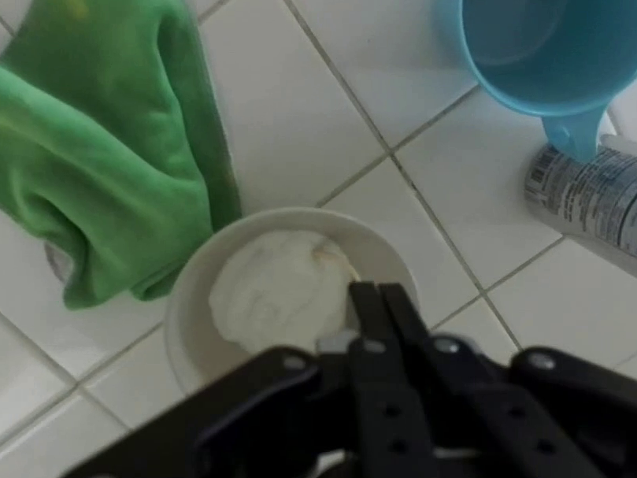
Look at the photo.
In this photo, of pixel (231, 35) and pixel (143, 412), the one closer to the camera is pixel (231, 35).
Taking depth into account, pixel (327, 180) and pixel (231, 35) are 8.9 centimetres apart.
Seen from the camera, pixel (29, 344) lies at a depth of 31.6 centimetres.
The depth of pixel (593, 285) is 37.4 centimetres.
